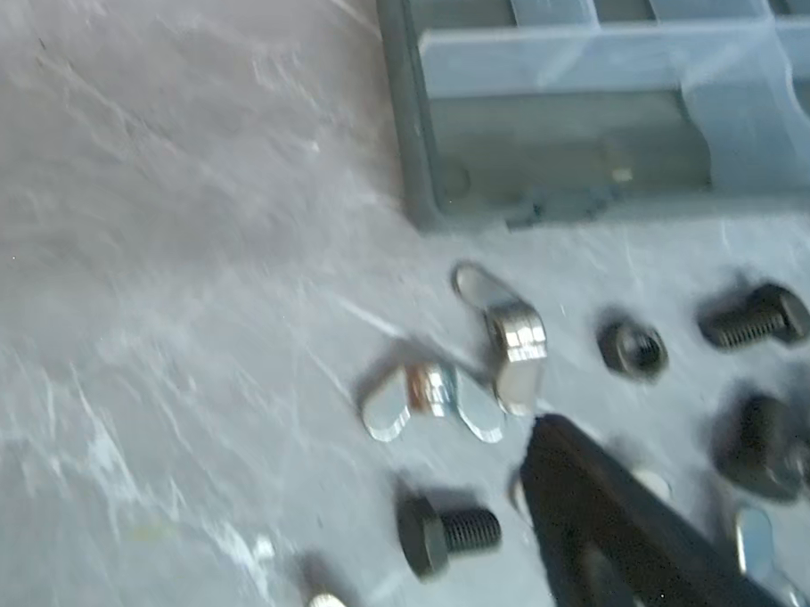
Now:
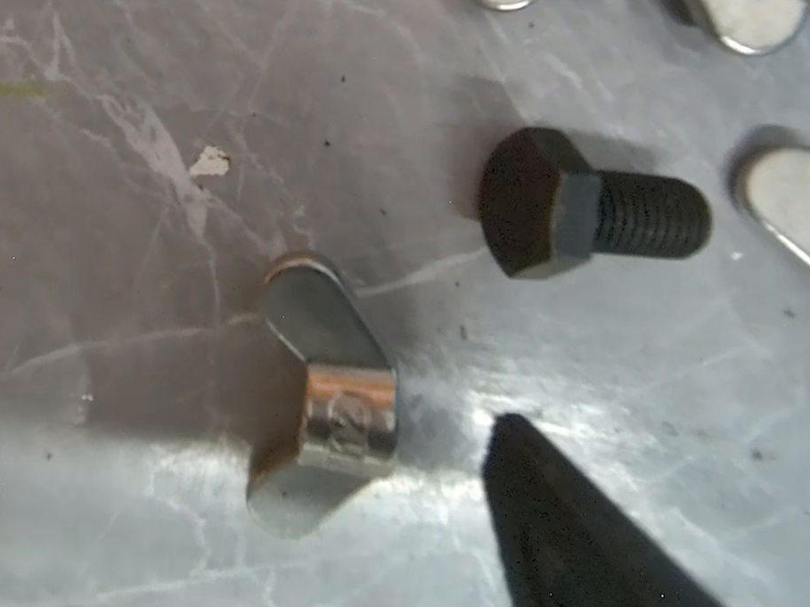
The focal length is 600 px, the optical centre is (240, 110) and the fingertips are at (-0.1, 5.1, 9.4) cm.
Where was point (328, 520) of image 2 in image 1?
out of view
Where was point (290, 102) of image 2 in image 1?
[298, 503]
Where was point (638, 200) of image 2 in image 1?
[462, 526]
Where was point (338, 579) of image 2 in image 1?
out of view
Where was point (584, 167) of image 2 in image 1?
[434, 515]
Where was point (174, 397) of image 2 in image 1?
out of view
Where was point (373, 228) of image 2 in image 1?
[353, 568]
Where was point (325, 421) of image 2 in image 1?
out of view
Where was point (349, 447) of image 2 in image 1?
out of view
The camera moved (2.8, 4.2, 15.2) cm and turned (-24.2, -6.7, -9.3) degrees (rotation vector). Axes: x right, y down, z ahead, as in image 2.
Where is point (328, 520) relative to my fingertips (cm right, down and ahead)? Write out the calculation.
Same point in image 1: out of view, so can't triangulate
Estimated depth ~ 11.9 cm
Right of the camera ~ 1.8 cm
Down from the camera ~ 7.6 cm
From the fingertips = (right, down, depth) - fingertips = (1.8, 7.6, 11.9) - (-0.1, 5.1, 9.4) = (1.9, 2.5, 2.5) cm
Would closing now pinch that exact spot? no
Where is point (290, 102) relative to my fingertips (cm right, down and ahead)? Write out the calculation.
Same point in image 1: (298, 503)
Lens distortion: small, but non-square pixels can throw off triangulation
Estimated depth ~ 11.8 cm
Right of the camera = (x - centre x) * depth / focal length = (290 - 240) * 11.8 / 600 = 1.0 cm
Down from the camera = (y - centre y) * depth / focal length = (102 - 110) * 11.8 / 600 = -0.2 cm
From the fingertips = (right, down, depth) - fingertips = (1.0, -0.2, 11.8) - (-0.1, 5.1, 9.4) = (1.1, -5.3, 2.4) cm
Would closing now pinch that exact spot? no
